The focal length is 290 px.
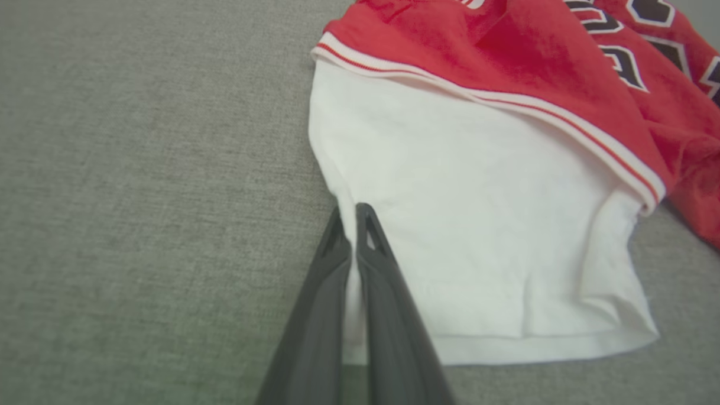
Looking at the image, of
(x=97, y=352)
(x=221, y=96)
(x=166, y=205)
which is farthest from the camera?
(x=221, y=96)

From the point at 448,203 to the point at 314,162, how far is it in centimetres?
5.5

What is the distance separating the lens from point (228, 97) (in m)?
0.126

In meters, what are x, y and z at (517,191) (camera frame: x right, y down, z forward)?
(0.062, -0.004, 0.112)

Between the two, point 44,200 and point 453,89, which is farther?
point 453,89

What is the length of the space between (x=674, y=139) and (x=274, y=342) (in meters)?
0.173

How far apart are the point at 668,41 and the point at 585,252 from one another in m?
0.155

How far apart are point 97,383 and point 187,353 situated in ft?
0.079

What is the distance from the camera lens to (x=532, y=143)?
0.119 metres

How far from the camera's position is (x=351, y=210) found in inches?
3.86

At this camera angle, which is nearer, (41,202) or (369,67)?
(41,202)

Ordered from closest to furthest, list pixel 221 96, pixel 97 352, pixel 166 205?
pixel 97 352 < pixel 166 205 < pixel 221 96

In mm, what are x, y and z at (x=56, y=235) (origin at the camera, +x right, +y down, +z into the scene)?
(-100, 11, 91)

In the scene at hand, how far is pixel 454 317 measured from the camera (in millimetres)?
93

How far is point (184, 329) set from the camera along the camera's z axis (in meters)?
0.084

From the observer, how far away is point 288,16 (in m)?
0.163

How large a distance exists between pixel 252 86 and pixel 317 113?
0.115ft

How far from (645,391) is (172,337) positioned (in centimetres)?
15.2

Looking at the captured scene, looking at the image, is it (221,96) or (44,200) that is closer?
(44,200)

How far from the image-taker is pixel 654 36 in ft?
0.508

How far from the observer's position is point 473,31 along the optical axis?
0.536ft

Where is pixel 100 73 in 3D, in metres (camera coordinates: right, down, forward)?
(-0.120, -0.060, 0.126)

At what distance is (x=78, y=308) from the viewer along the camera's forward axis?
0.082m
